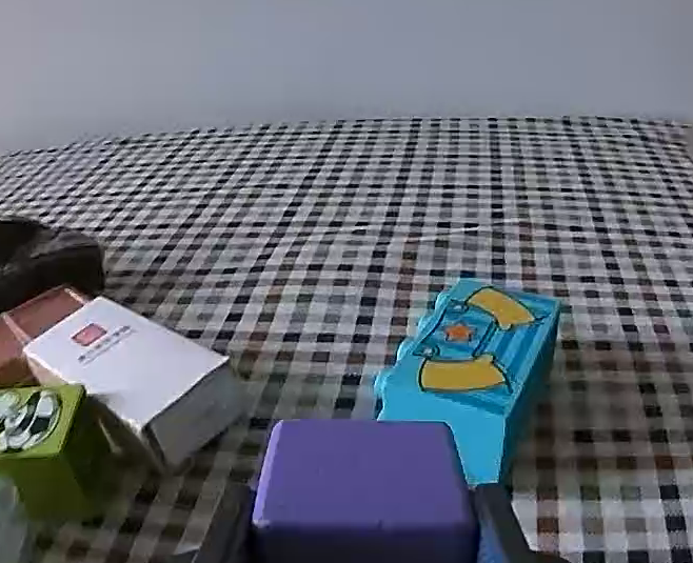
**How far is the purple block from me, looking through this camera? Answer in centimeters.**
10 cm

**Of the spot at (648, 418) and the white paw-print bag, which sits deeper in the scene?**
This photo doesn't show any white paw-print bag.

